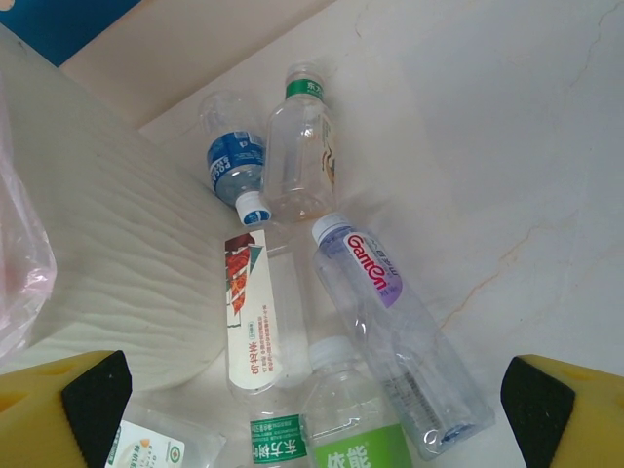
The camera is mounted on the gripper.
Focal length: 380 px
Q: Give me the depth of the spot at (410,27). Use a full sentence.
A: The depth of the spot at (410,27) is 0.397 m.
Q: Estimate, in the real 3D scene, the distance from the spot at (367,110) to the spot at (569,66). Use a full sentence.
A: The straight-line distance between the spot at (367,110) and the spot at (569,66) is 0.171 m.
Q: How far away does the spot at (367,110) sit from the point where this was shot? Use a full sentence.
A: The spot at (367,110) sits 0.385 m from the camera.
